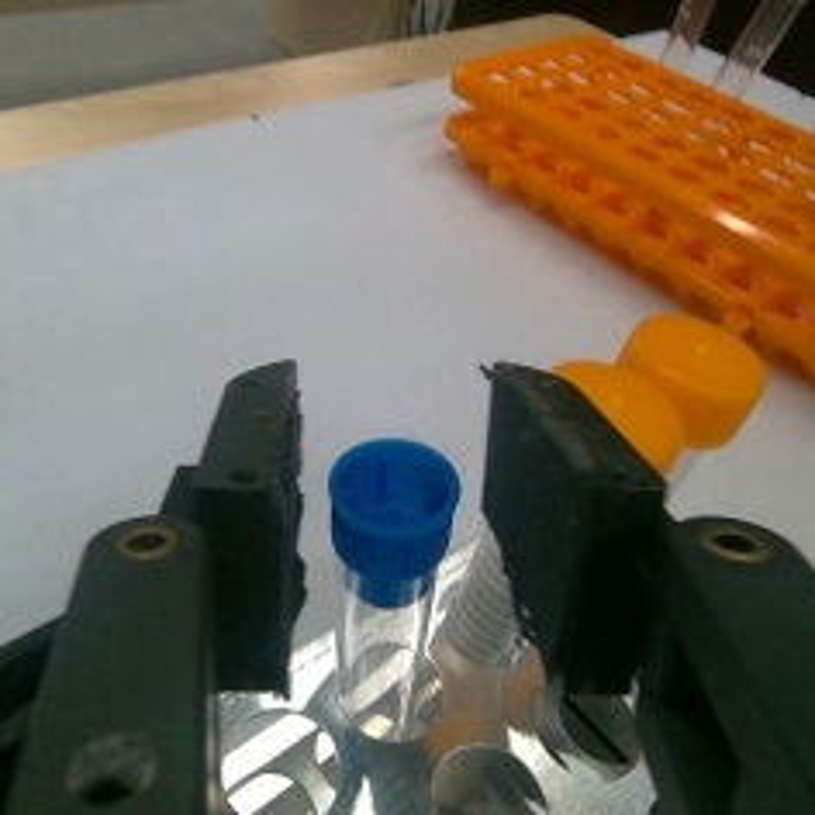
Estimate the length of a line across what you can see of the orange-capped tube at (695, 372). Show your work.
Actual size ≈ 2.0 cm
Edge pixels: (645, 322), (743, 420)
Size in pixels = √((743 - 645)² + (420 - 322)²) = 139 px
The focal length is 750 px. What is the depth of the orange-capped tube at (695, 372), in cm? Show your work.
Distance from the camera = focal length × actual size / size in pixels = 750 × 2.0 / 139 = 10.8 cm
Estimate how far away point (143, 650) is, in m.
0.058
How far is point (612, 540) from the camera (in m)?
0.075
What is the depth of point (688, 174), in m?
0.335
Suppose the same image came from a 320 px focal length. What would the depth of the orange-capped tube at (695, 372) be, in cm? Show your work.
Distance from the camera = focal length × actual size / size in pixels = 320 × 2.0 / 139 = 4.6 cm
